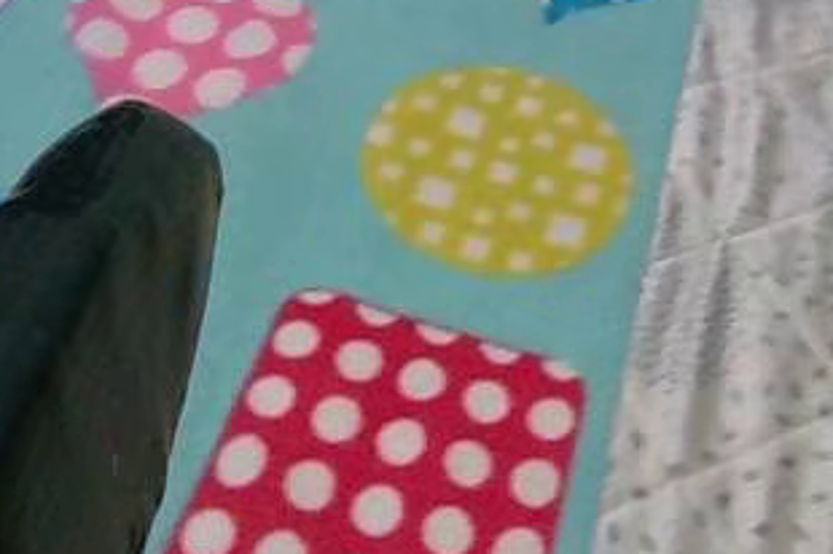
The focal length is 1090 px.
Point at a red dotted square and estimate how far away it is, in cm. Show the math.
Pixel: (369, 523)
Opposite edges: (222, 440), (551, 550)
Size in the image = sqrt((551 - 222)^2 + (550 - 440)^2) = 347 px
Physical size: about 13.2 cm
Depth = focal length * physical size / size in the image = 1090 * 13.2 / 347 = 41.5 cm
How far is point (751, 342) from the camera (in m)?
0.497
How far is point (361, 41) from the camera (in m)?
0.580
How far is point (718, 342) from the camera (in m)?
0.494
